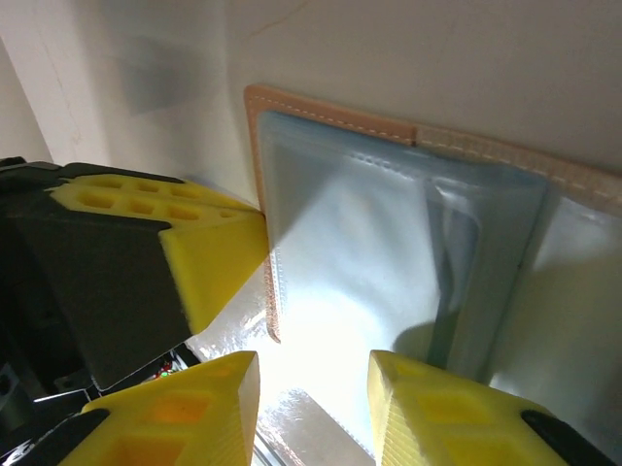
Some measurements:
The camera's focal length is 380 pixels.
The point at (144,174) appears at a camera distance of 14.2 cm.
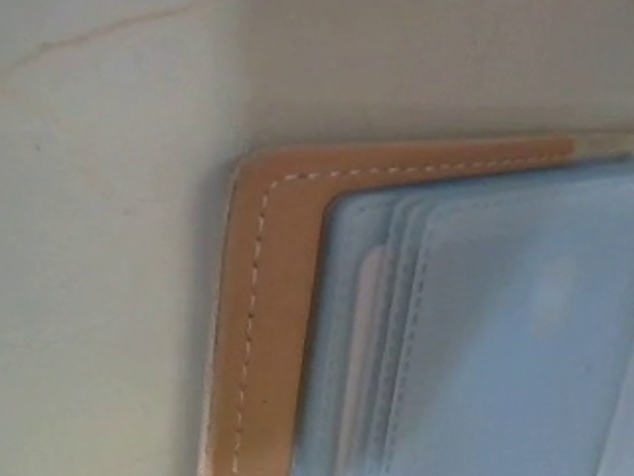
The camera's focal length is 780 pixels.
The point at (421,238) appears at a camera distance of 9.3 cm.
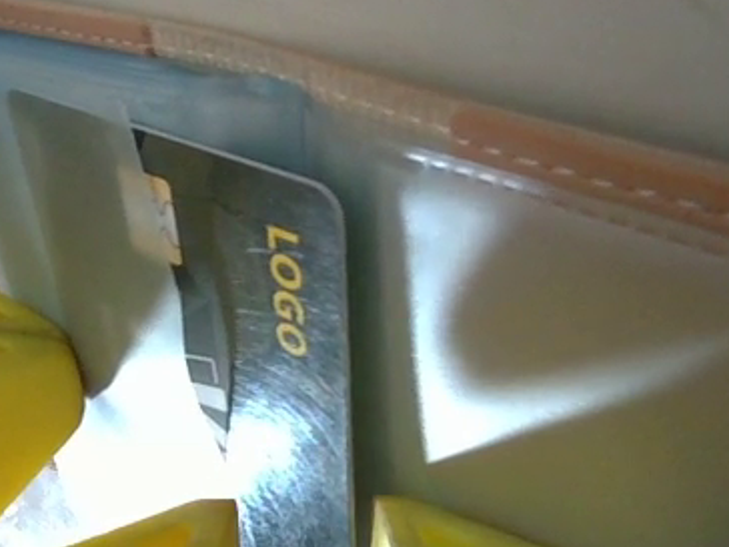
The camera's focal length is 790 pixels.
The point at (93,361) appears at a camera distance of 11.7 cm.
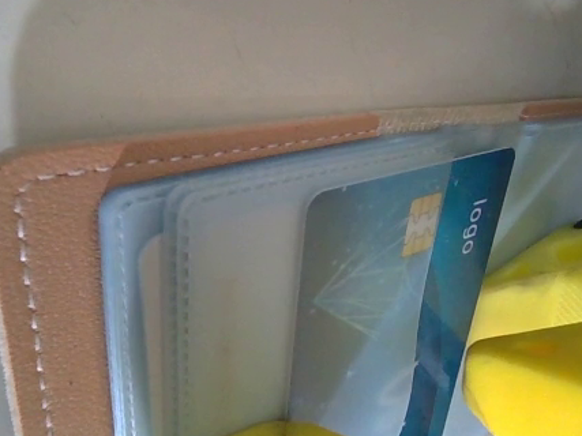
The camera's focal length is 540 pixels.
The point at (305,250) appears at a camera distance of 8.2 cm.
